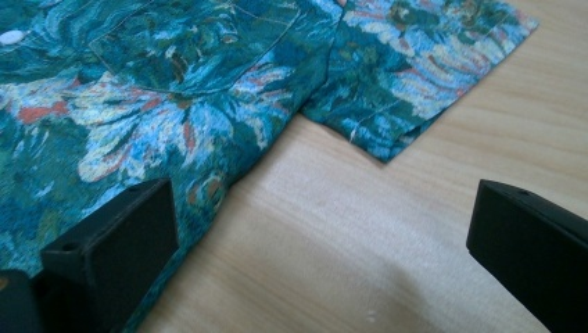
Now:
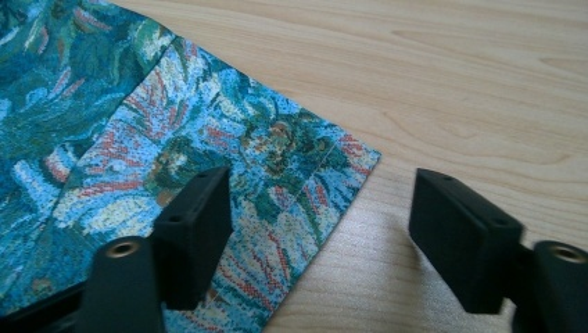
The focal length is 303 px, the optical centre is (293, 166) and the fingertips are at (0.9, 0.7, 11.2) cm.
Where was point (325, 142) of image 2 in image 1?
[502, 12]
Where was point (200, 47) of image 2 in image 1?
out of view
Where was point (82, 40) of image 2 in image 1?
out of view
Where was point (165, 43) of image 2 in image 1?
out of view
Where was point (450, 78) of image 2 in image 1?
out of view
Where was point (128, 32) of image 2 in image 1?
out of view
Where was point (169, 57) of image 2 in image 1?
out of view
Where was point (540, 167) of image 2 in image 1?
out of view
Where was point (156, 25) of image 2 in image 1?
out of view
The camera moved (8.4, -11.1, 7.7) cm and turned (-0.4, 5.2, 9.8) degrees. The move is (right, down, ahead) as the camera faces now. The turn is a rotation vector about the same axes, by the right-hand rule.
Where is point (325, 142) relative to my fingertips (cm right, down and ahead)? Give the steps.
Same point in image 1: (502, 12)
Lens distortion: small
With the camera's turn undone = (502, 12) rotated by (0.4, -5.2, -9.8) degrees = (437, -12)
Shift in y = -12 - 142 = -154 px
Pixels from centre = -12 - 166 = -178 px
Depth = (focal length × move down - pixels from centre × move ahead) / shift = (303 × (-11.1) - (-178) × 7.7) / (-154) = (-3363.3 - (-1370.6)) / (-154) = -1992.7 / (-154) = 12.9 cm
Right of the camera = (x - centre x) × depth / focal length = (325 - 293) × 12.9 / 303 = 1.4 cm
Down from the camera = (y - centre y) × depth / focal length = (142 - 166) × 12.9 / 303 = -1.0 cm
From the fingertips = (right, down, depth) - fingertips = (1.4, -1.0, 12.9) - (0.9, 0.7, 11.2) = (0.5, -1.7, 1.7) cm
If I closed now, would that point be between the fingertips? no
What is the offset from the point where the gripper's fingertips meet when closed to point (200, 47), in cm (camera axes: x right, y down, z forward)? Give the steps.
Same point in image 1: out of view, so can't triangulate
Depth ≈ 15.3 cm
Right of the camera = (x - centre x) × depth / focal length = (200 - 293) × 15.3 / 303 = -4.7 cm
Down from the camera = (y - centre y) × depth / focal length = (47 - 166) × 15.3 / 303 = -6.0 cm
From the fingertips = (right, down, depth) - fingertips = (-4.7, -6.0, 15.3) - (0.9, 0.7, 11.2) = (-5.6, -6.7, 4.1) cm
If I closed now, would that point be between the fingertips? no
